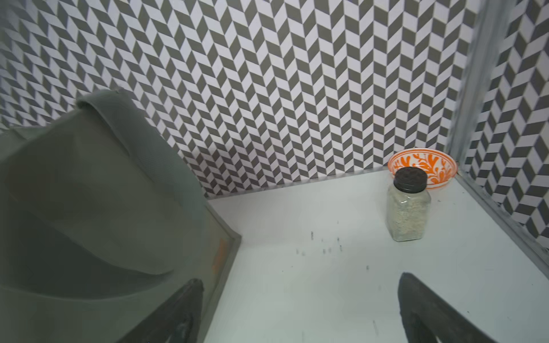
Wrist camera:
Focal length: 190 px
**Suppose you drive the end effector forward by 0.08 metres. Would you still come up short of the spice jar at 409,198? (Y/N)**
Y

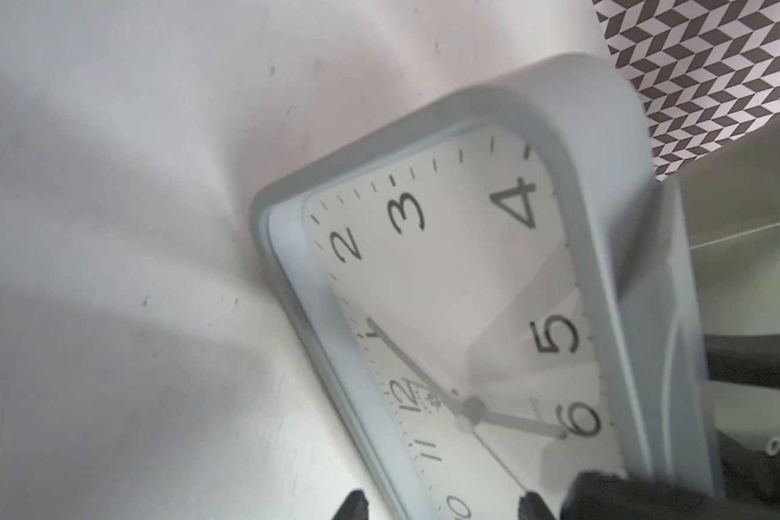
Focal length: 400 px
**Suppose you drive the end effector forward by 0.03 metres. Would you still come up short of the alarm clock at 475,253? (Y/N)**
N

